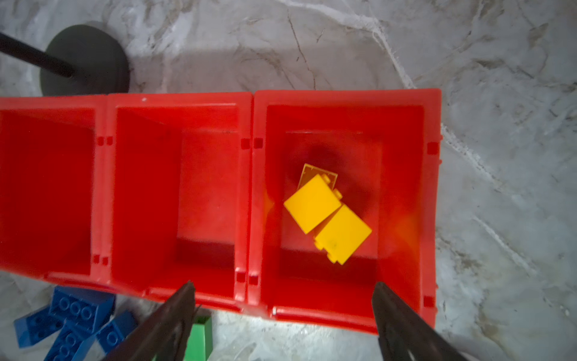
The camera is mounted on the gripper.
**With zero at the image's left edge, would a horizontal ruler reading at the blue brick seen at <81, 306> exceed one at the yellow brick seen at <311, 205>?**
No.

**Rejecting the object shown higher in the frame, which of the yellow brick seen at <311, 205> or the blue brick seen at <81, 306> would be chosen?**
The blue brick.

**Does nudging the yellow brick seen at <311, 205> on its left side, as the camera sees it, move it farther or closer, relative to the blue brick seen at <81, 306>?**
Farther.

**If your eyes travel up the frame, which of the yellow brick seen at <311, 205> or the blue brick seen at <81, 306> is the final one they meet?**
The yellow brick.

